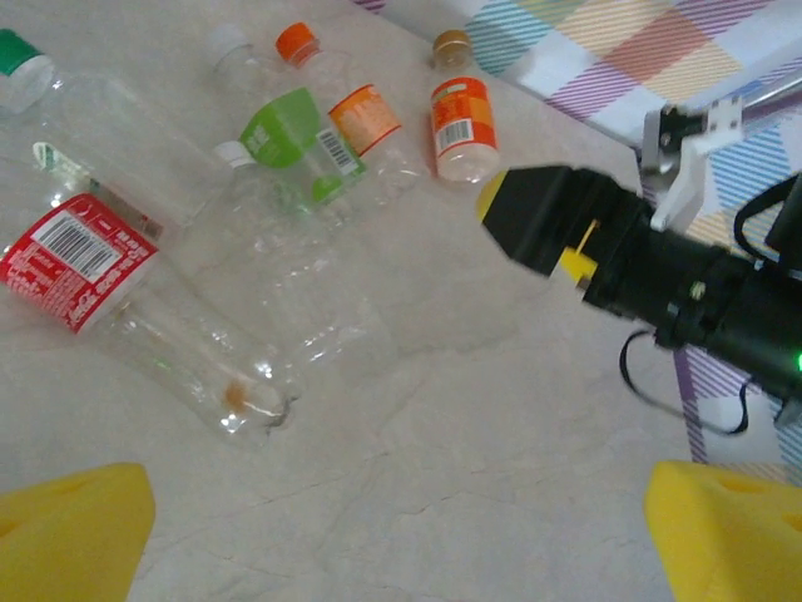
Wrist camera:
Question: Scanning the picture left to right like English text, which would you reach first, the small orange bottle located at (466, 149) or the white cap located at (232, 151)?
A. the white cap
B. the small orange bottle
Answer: A

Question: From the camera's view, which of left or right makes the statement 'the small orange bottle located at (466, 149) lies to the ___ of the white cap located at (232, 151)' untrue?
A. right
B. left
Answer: B

